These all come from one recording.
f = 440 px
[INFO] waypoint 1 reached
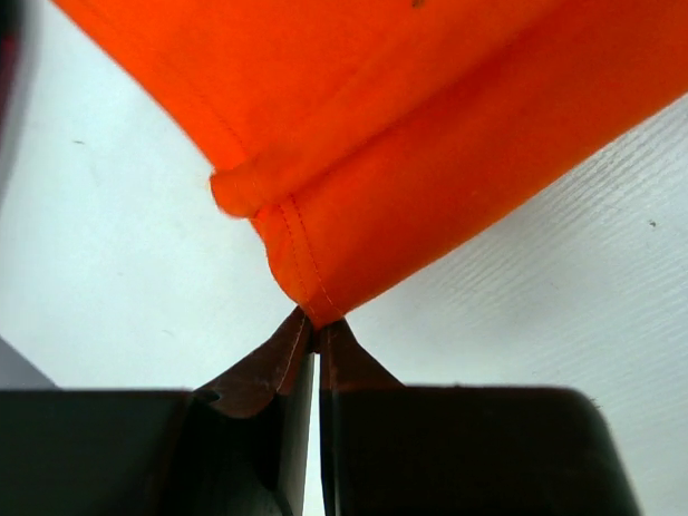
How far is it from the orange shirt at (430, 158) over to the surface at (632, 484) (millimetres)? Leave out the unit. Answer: 183
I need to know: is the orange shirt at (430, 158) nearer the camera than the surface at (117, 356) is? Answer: Yes.
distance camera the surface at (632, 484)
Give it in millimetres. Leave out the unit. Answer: 197
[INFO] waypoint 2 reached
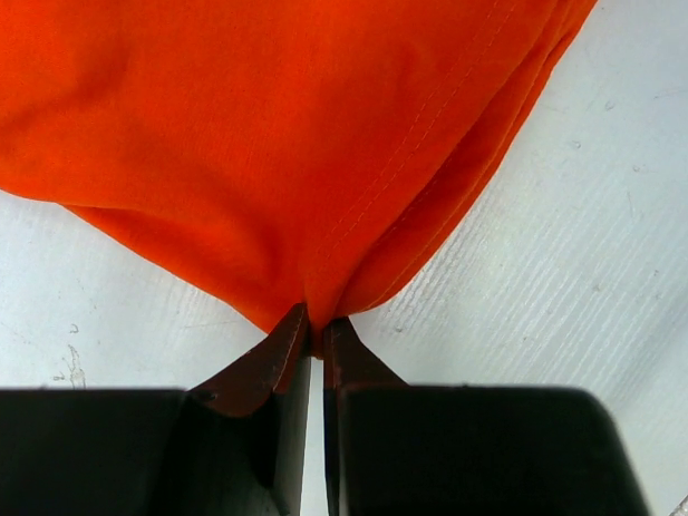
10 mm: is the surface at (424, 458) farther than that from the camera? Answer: Yes.
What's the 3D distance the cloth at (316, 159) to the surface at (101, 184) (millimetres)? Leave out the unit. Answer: 76
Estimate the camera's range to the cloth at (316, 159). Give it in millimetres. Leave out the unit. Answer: 153
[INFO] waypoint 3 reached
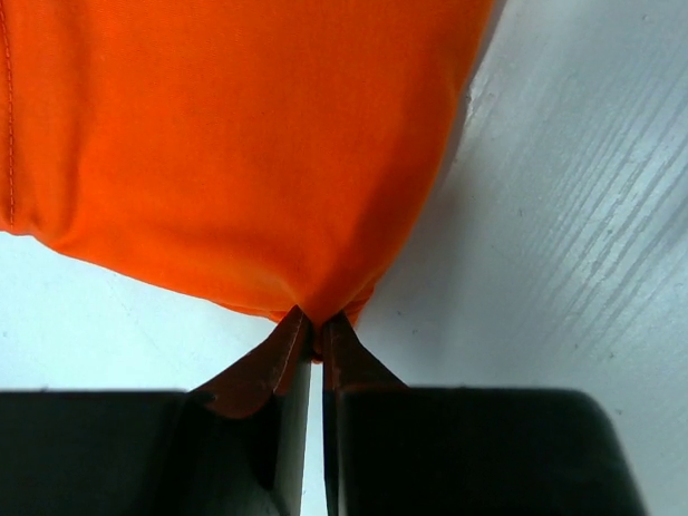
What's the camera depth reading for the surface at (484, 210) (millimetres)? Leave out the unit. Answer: 130
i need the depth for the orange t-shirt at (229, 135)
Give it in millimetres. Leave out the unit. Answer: 139
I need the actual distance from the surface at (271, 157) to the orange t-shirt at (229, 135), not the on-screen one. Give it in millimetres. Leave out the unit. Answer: 16
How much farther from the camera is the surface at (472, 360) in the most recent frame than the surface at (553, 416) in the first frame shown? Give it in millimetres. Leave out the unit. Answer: 116
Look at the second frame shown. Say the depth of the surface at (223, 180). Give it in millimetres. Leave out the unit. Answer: 154
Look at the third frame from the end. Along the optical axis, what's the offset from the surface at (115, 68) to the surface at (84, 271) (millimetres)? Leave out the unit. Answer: 62
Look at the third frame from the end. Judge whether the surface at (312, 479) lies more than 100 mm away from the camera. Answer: Yes.
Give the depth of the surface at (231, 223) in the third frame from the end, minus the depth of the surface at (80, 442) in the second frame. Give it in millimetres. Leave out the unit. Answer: 171
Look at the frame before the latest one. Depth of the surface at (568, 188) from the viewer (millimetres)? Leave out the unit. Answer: 168
